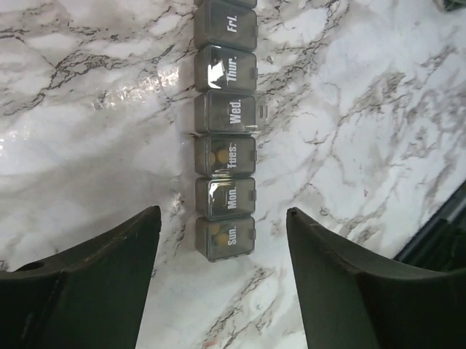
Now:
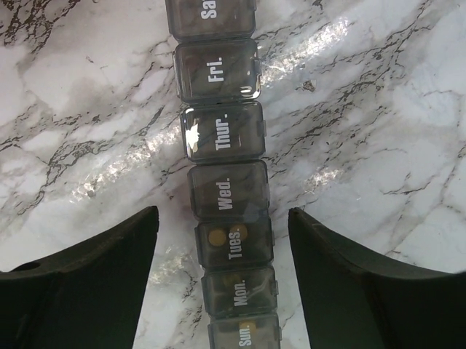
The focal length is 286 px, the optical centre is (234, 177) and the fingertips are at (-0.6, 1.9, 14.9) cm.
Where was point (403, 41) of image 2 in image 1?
[316, 48]
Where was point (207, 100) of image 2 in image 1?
[225, 43]
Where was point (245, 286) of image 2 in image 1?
[236, 192]
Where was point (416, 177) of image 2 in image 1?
[320, 134]
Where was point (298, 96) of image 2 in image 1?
[263, 64]
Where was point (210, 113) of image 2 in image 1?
[225, 53]
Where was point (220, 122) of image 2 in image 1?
[231, 61]
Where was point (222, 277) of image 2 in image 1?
[220, 184]
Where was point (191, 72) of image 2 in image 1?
[216, 18]
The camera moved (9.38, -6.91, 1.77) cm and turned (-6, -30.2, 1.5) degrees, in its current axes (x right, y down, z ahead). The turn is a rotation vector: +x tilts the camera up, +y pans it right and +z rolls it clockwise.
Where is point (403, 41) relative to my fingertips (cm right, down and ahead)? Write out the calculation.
Match in image 1: (316, 48)
Lens distortion: small
Without the rotation = (316, 48) rotated by (6, 30.2, -1.5) degrees = (542, -59)
Parallax in x = 542 - 403 = 139 px
Pixels from centre = 542 - 234 = 308 px
Depth = (focal length * move right - pixels from centre * move ahead) / parallax = (286 * 9.38 - 308 * 1.77) / 139 = (2682.68 - 545.16) / 139 = 2137.52 / 139 = 15.4 cm
Right of the camera: about 9.2 cm
Down from the camera: about -7.5 cm
Offset = (right, down, depth) - fingertips = (9.2, -7.5, 15.4) - (-0.6, 1.9, 14.9) = (9.8, -9.4, 0.5) cm
Between the fingers? no
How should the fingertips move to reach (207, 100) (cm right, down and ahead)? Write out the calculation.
Match in image 1: (225, 43)
Lens distortion: small
Without the rotation = (225, 43) rotated by (6, 30.2, -1.5) degrees = (389, -20)
Parallax in x = 389 - 207 = 182 px
Pixels from centre = 389 - 234 = 155 px
Depth = (focal length * move right - pixels from centre * move ahead) / parallax = (286 * 9.38 - 155 * 1.77) / 182 = (2682.68 - 274.35) / 182 = 2408.33 / 182 = 13.2 cm
Right of the camera = (x - centre x) * depth / focal length = (207 - 234) * 13.2 / 286 = -1.2 cm
Down from the camera = (y - centre y) * depth / focal length = (100 - 177) * 13.2 / 286 = -3.6 cm
Offset = (right, down, depth) - fingertips = (-1.2, -3.6, 13.2) - (-0.6, 1.9, 14.9) = (-0.6, -5.5, -1.7) cm
Between the fingers? no
